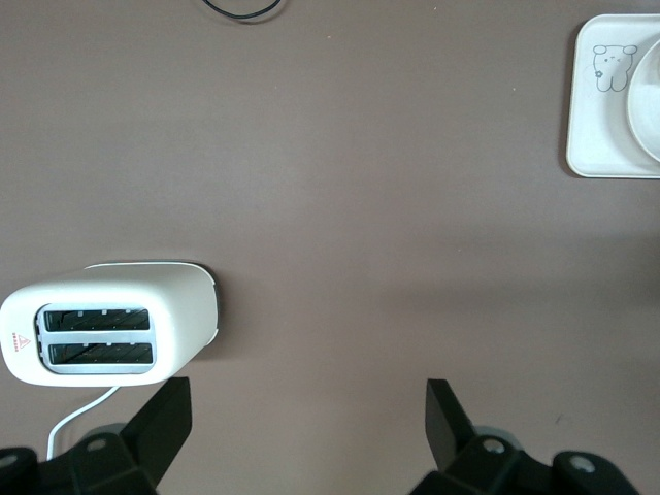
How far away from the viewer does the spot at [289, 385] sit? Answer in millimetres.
I'd say 631 mm.
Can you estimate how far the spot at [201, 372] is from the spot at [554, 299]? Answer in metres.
Looks like 0.559 m.
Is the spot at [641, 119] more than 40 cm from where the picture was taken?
yes
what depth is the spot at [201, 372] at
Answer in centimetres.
Maybe 63.4 cm.
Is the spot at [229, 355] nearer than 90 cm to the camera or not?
yes
